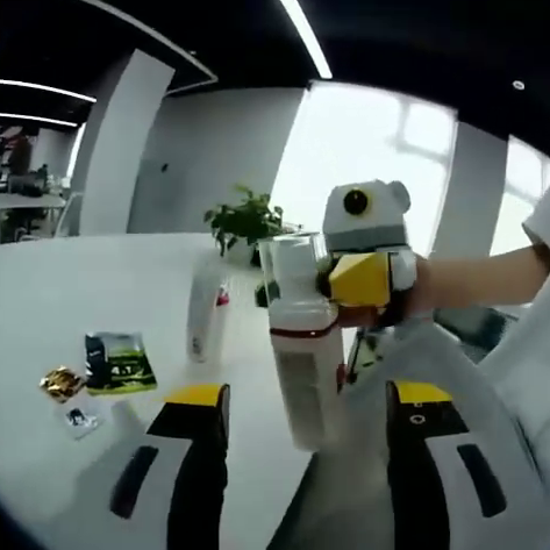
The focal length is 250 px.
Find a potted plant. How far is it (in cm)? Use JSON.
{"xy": [250, 221], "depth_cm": 103.1}
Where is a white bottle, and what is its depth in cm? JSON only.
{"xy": [305, 331], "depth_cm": 9.8}
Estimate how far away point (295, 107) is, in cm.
241.9
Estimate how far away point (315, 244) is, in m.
0.102
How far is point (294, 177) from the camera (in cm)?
254.5
